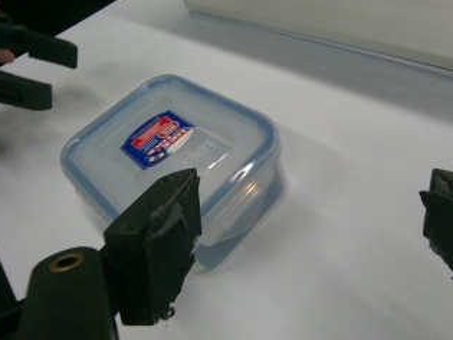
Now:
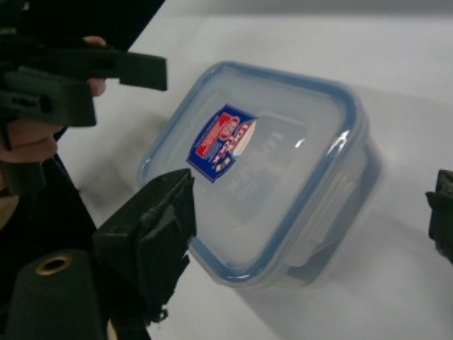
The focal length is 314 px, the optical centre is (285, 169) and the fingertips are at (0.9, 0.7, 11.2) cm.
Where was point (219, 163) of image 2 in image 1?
[153, 155]
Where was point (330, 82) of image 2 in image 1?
[258, 113]
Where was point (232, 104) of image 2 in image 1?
[174, 111]
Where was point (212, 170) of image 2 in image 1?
[145, 160]
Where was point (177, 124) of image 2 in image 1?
[116, 116]
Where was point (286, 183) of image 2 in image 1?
[209, 181]
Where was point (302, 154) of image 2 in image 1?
[226, 162]
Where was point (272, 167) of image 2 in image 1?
[200, 167]
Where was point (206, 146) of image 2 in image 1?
[143, 139]
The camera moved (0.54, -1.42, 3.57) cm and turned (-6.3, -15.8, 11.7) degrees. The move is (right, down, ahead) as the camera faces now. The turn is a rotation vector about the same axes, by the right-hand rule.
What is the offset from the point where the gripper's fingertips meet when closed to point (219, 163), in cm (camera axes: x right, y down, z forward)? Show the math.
Match in image 1: (153, 155)
Lens distortion: small
Corrected for the turn = (153, 155) rotated by (6.3, 15.8, -11.7) degrees = (242, 139)
Disparity in y = 139 - 163 = -24 px
Pixels from centre = 139 - 169 = -30 px
Depth = (focal length · move down - pixels from centre · move ahead) / disparity = (314 · (-1.42) - (-30) · 3.57) / (-24) = (-445.88 - (-107.1)) / (-24) = -338.78 / (-24) = 14.1 cm
Right of the camera = (x - centre x) · depth / focal length = (219 - 285) · 14.1 / 314 = -3.0 cm
Down from the camera = (y - centre y) · depth / focal length = (163 - 169) · 14.1 / 314 = -0.3 cm
Offset = (right, down, depth) - fingertips = (-3.0, -0.3, 14.1) - (0.9, 0.7, 11.2) = (-3.9, -1.0, 2.9) cm
Would closing now pinch that exact spot? no
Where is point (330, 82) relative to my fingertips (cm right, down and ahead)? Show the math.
Match in image 1: (258, 113)
Lens distortion: small
Corrected for the turn = (258, 113) rotated by (6.3, 15.8, -11.7) degrees = (330, 74)
Disparity in y = 74 - 82 = -8 px, too small to triangulate
Depth by eye ≈ 13.3 cm
Right of the camera = (x - centre x) · depth / focal length = (330 - 285) · 13.3 / 314 = 1.9 cm
Down from the camera = (y - centre y) · depth / focal length = (82 - 169) · 13.3 / 314 = -3.7 cm
Offset = (right, down, depth) - fingertips = (1.9, -3.7, 13.3) - (0.9, 0.7, 11.2) = (1.0, -4.4, 2.1) cm
Would closing now pinch that exact spot? no
